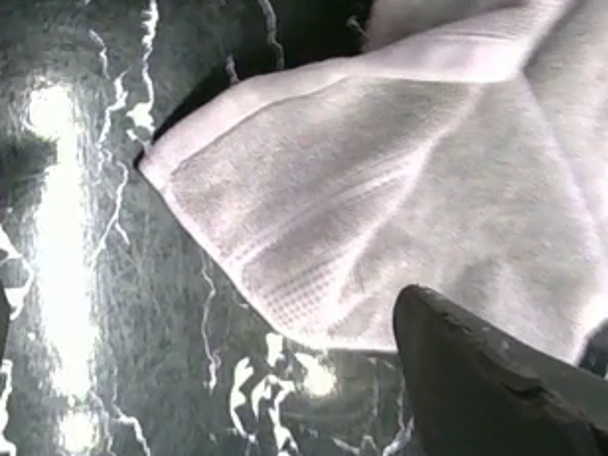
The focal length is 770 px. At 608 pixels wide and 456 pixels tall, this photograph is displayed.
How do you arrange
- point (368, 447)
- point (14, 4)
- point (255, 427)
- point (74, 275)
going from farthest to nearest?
point (368, 447)
point (255, 427)
point (74, 275)
point (14, 4)

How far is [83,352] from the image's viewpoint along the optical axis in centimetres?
30.7

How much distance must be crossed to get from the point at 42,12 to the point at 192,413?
0.18 m

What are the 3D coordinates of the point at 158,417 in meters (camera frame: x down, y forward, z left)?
(0.082, 0.329, 0.063)

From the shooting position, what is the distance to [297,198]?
1.103 ft

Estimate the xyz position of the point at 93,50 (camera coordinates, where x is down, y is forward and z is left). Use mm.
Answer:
(-68, 286, 81)

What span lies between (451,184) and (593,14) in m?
0.10

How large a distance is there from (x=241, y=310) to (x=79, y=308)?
2.85 inches

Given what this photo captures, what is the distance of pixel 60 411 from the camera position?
1.006 feet

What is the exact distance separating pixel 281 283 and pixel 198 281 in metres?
0.04

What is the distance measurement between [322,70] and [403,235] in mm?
97

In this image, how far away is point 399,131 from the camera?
0.33 metres

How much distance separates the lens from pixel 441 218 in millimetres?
382

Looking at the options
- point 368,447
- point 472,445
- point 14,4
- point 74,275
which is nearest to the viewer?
point 472,445

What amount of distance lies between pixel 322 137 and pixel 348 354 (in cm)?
10.7

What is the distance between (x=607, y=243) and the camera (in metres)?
0.41

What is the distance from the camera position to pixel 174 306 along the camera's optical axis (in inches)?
12.72

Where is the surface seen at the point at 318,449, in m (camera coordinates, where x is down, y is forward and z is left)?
(0.106, 0.374, -0.006)

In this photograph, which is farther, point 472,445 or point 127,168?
point 127,168

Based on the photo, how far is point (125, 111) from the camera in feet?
0.97

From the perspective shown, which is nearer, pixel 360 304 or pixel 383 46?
pixel 383 46

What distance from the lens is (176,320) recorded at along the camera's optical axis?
325mm
